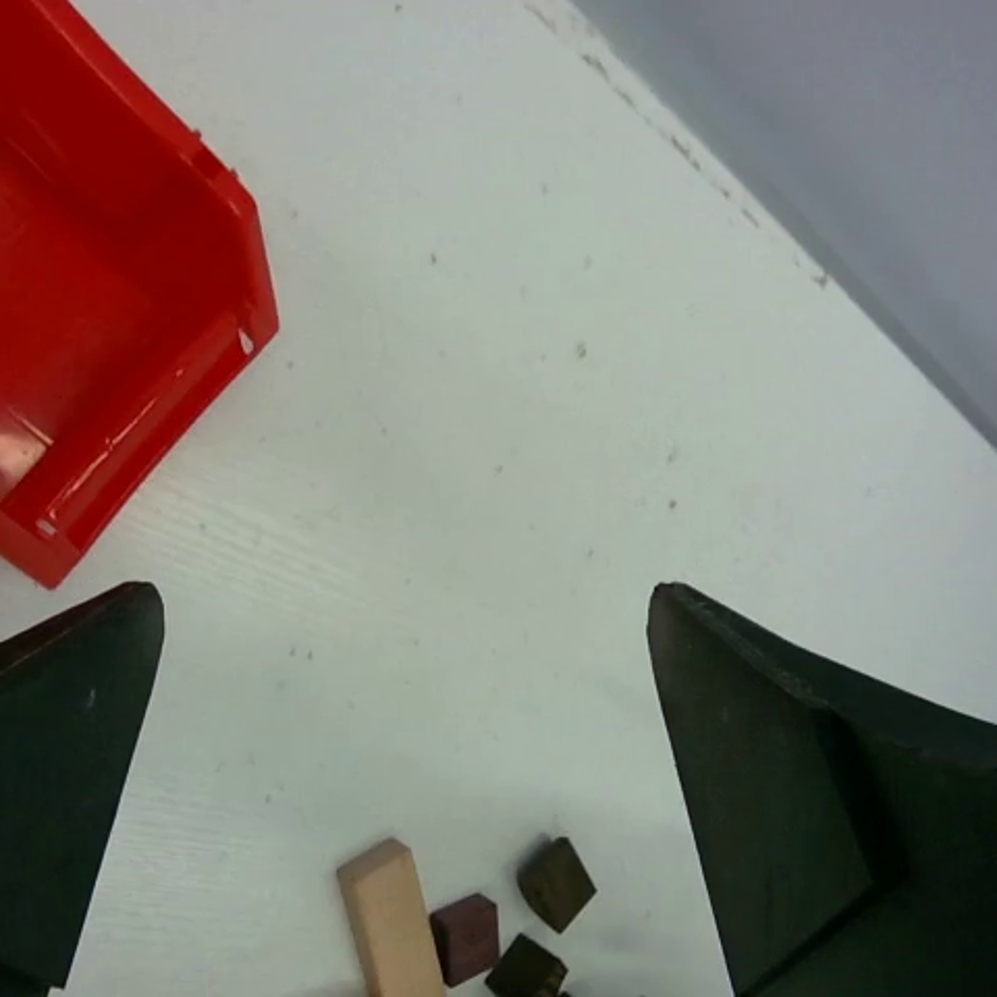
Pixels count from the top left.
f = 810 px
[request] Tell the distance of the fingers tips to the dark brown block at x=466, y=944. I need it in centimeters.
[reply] That's about 29.6 cm.
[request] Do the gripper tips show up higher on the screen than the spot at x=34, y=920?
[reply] Yes.
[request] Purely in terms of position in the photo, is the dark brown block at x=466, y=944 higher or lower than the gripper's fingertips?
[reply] In the photo, the dark brown block at x=466, y=944 appears lower than the gripper's fingertips.
